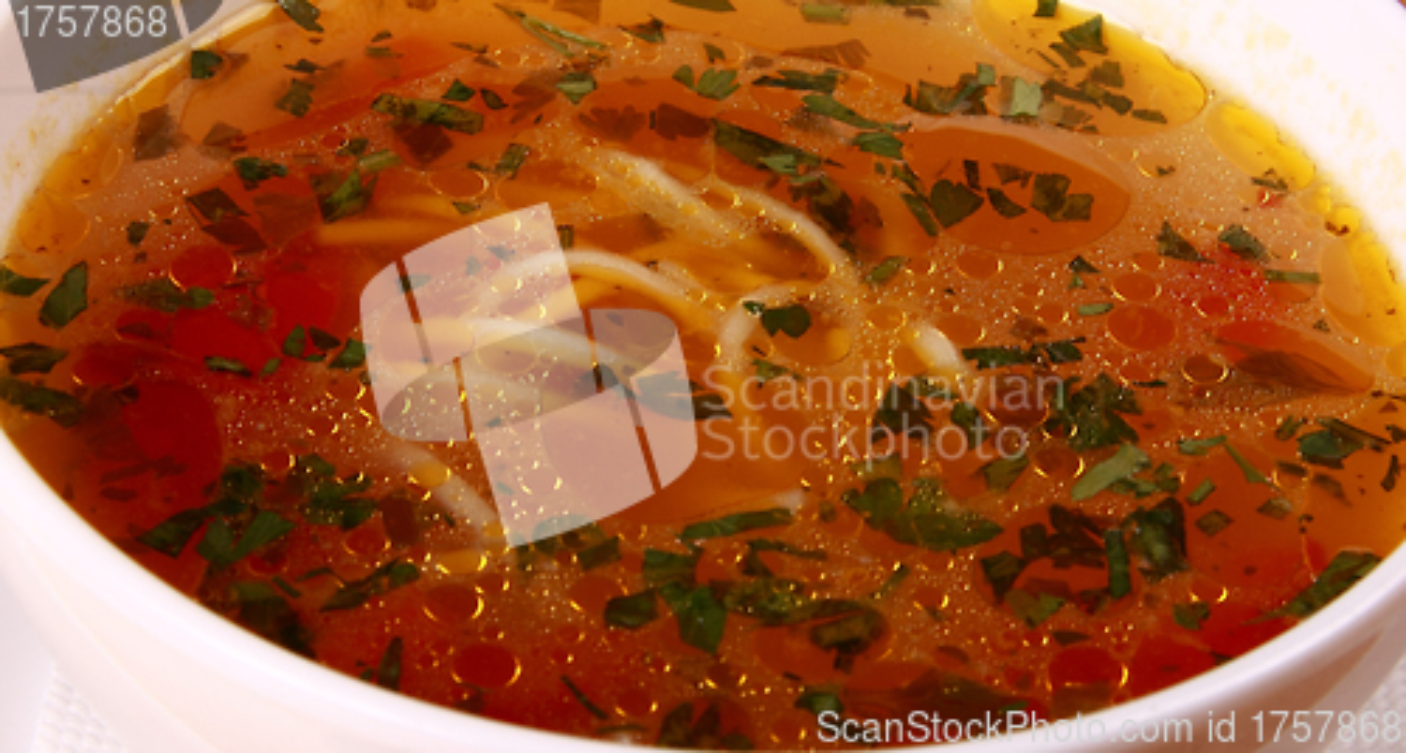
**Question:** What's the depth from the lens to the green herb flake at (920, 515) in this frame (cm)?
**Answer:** 19.7

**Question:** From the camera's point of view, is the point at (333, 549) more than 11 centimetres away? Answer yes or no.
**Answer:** yes

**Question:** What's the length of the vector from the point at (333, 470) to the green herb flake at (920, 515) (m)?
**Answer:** 0.064

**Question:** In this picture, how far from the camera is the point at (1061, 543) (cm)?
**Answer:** 19.4

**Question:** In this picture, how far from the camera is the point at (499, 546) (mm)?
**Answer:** 191

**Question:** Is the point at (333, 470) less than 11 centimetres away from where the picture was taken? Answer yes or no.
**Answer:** no

